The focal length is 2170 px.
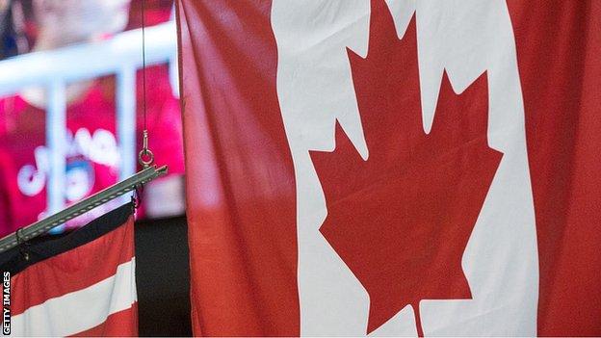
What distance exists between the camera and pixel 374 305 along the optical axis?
22.9ft

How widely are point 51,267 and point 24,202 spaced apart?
3.89 feet

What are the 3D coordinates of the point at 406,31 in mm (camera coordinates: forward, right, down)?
(7254, 356, -461)

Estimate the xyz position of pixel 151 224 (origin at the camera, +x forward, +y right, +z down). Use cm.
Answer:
(795, -55, 20)

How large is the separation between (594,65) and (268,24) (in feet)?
3.56

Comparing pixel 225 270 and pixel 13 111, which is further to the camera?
pixel 13 111

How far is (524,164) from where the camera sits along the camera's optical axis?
7.13 metres

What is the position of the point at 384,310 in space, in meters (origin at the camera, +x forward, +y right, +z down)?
(7.00, 0.27, 0.46)

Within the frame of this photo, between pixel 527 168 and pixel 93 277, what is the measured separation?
1467 mm

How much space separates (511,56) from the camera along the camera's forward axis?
720cm

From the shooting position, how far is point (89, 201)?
6.83m

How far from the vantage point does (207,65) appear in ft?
23.3

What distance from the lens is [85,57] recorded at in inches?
322

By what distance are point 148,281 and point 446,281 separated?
141 cm

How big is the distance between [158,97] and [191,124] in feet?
3.08

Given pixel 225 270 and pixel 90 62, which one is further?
pixel 90 62

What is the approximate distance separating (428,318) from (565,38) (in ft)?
3.40

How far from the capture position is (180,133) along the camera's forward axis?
7910 millimetres

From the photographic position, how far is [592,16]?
7102 mm

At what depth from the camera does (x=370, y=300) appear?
6992 mm
